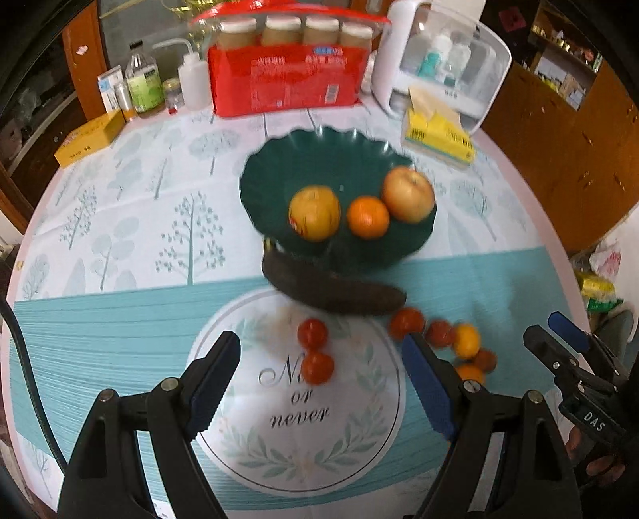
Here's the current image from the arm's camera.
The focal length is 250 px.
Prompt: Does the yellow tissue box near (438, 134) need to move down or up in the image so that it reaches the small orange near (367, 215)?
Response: Down

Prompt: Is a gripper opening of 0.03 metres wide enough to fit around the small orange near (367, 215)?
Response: No

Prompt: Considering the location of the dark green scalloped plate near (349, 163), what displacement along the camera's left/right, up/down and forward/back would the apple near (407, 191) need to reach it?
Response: 0.05 metres to the left, 0.07 metres up, 0.09 metres forward

